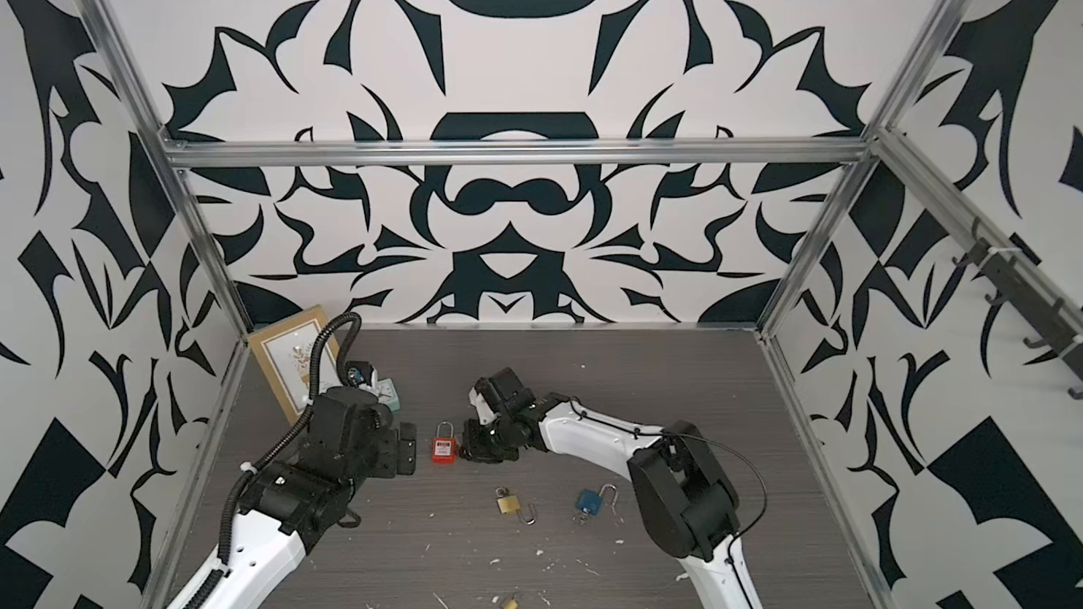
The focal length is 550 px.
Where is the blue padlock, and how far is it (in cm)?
(590, 501), 96.4 cm
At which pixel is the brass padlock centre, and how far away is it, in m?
(508, 505), 0.962 m
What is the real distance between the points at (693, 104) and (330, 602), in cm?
98.8
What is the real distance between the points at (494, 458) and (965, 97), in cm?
87.0
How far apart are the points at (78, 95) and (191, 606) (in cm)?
76.3
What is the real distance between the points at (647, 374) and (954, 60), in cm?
68.7
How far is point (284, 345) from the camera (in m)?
1.023
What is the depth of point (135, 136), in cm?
90.4
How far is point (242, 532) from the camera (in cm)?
49.4
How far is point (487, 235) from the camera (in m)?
1.107
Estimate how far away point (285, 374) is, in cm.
102.8
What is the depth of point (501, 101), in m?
0.908
